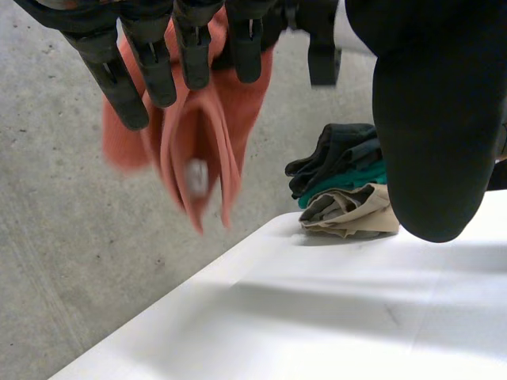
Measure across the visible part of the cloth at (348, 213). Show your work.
Actual size ≈ 9.0 cm
Edge pixels: (346, 190), (350, 235)
Size in the image = √((350 − 346)² + (235 − 190)²) = 45 px
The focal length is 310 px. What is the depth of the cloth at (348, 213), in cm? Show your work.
Depth = focal length × actual size / size in the image = 310 × 9.0 / 45 = 62.0 cm
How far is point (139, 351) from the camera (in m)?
0.52
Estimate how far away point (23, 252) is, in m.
0.54
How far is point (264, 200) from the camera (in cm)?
99.4
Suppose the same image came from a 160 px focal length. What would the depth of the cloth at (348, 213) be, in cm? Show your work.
Depth = focal length × actual size / size in the image = 160 × 9.0 / 45 = 32.0 cm
